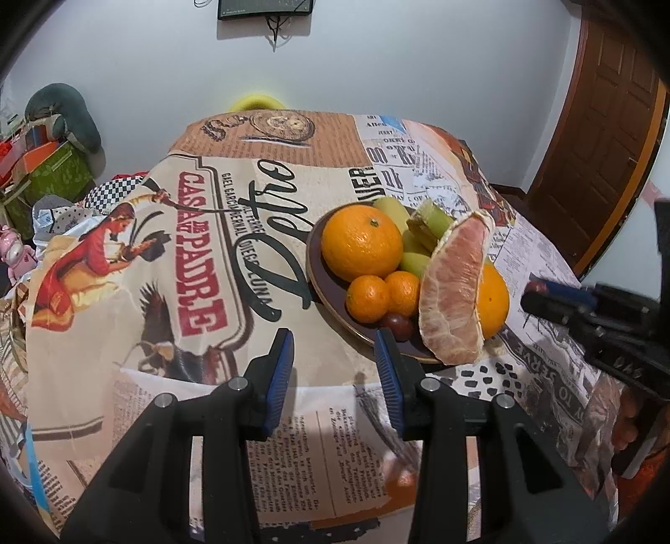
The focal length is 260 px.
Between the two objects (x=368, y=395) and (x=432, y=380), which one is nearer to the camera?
(x=432, y=380)

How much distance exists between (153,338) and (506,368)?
29.7 cm

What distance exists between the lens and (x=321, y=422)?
0.144 meters

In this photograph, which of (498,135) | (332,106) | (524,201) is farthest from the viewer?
(524,201)

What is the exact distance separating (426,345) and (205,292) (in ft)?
0.565

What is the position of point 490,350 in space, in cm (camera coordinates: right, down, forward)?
(13.9, 7.3, 19.4)

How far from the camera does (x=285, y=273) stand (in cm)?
21.6

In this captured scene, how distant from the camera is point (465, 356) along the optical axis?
0.149 metres

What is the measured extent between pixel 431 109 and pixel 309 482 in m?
1.558

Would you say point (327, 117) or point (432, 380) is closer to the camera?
point (432, 380)

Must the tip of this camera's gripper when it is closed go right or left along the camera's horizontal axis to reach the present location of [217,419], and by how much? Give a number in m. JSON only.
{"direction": "left", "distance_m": 0.033}

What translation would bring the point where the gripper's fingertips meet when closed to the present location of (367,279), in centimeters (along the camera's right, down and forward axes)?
(2.2, -2.8, 4.6)

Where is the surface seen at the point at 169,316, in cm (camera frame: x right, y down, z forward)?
(-12.8, 3.6, 16.7)

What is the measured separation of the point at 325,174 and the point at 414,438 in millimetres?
363

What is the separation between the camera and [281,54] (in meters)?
0.820

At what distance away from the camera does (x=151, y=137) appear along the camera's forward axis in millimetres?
902

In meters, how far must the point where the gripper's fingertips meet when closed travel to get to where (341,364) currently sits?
0.054

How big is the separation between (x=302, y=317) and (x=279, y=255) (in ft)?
0.215

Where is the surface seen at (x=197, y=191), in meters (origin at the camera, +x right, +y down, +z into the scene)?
(-0.179, -0.101, 0.288)

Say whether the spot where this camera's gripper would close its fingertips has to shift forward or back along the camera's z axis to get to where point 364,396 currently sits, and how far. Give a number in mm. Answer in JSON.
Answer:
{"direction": "forward", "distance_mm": 29}

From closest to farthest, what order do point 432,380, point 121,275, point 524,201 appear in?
1. point 432,380
2. point 121,275
3. point 524,201

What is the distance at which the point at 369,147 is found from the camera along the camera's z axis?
1.423ft

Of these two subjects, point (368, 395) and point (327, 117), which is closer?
point (368, 395)

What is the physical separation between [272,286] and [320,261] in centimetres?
4.4

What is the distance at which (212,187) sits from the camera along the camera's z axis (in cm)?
30.3

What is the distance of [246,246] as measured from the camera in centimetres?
23.2

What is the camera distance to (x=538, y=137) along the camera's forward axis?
4.466ft
